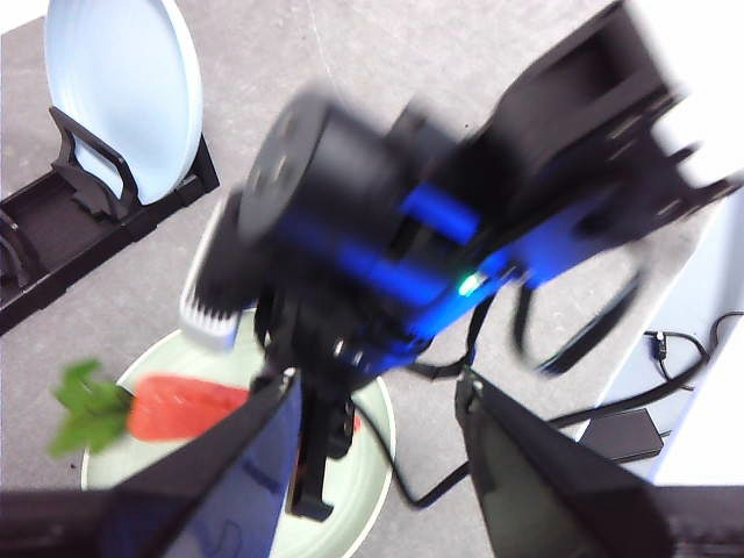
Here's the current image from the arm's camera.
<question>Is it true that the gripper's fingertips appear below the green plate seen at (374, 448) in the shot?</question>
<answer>Nope</answer>
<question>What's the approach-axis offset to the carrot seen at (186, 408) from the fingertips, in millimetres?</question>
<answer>193 millimetres</answer>
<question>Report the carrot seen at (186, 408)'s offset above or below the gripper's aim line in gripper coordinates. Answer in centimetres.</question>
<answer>Down by 13.7 centimetres</answer>
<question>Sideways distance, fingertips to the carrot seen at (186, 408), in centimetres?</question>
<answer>Left by 13.2 centimetres</answer>
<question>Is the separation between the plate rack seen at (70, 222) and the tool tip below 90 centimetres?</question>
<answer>Yep</answer>
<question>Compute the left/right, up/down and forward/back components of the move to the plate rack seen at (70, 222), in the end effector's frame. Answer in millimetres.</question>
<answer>Left by 278 millimetres, down by 47 millimetres, forward by 349 millimetres</answer>
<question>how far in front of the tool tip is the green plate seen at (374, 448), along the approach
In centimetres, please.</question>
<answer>18.5 centimetres</answer>
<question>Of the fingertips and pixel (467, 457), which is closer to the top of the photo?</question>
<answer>The fingertips</answer>
